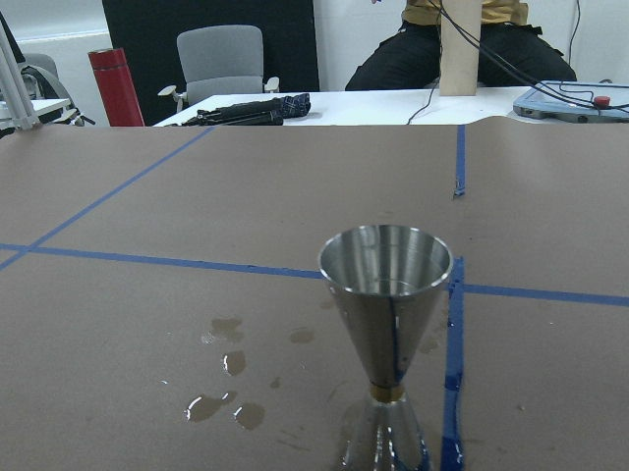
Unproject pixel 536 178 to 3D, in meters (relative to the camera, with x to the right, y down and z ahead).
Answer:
(0.235, -0.064, 0.486)

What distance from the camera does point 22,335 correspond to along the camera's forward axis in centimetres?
33.5

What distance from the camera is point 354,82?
1.44 metres

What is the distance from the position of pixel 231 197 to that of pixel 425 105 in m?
0.80

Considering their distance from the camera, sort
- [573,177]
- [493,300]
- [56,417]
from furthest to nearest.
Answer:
[573,177] > [493,300] > [56,417]

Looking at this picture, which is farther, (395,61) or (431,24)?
(431,24)

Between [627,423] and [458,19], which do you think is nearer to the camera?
[627,423]

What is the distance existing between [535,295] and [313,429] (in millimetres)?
183

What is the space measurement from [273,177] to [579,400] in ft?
1.32

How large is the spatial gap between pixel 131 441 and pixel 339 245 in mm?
166

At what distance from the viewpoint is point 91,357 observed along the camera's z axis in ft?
1.00

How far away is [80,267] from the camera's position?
41.1cm

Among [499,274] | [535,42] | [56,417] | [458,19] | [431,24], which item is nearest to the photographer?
[56,417]

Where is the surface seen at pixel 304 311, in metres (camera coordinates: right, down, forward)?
(-0.008, 0.053, 0.327)

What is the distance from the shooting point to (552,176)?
0.49 meters

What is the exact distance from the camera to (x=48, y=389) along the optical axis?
0.935 feet

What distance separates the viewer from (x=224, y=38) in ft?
7.59

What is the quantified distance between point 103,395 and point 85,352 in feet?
0.16

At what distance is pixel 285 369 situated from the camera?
280mm

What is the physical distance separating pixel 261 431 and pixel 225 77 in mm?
2392

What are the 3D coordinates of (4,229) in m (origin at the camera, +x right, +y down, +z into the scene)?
(-0.340, -0.010, 0.498)

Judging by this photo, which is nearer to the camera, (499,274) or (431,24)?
(499,274)

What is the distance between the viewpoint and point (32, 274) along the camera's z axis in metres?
0.41
